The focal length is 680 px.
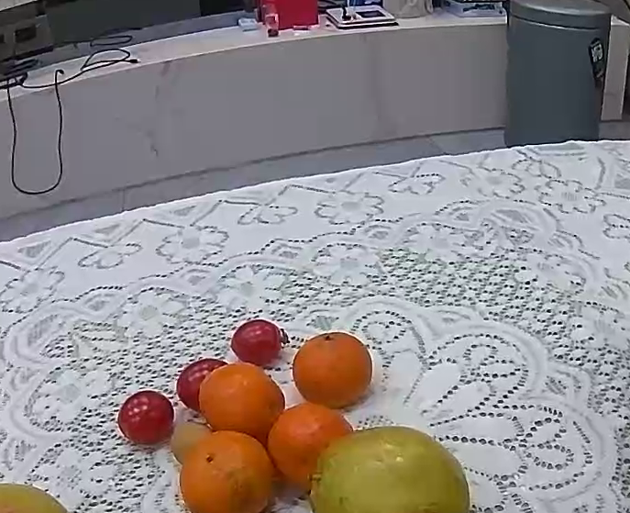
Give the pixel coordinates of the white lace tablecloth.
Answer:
[424,233]

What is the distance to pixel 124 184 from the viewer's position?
5.452 feet

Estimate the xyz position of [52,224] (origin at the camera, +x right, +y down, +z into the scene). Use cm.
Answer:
(-62.1, -9.6, 156.0)

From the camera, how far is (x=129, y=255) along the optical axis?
1.851 feet

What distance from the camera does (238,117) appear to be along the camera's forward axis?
166.1 centimetres

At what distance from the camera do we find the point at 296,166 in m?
1.688

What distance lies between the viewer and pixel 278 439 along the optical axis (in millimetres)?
325

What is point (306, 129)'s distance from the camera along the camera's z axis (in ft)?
5.624

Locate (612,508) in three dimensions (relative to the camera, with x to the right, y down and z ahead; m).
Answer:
(0.152, 0.123, 0.308)

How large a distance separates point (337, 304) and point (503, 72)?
1.455 metres

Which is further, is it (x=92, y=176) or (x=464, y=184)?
(x=92, y=176)

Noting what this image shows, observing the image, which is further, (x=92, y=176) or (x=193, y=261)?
(x=92, y=176)

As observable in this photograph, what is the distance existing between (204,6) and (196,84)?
0.355 metres

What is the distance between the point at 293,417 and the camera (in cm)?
33.0

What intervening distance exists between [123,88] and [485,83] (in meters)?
0.910

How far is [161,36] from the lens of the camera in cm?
176.6

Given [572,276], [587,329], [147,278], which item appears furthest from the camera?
[147,278]

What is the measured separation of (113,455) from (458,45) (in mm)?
1548
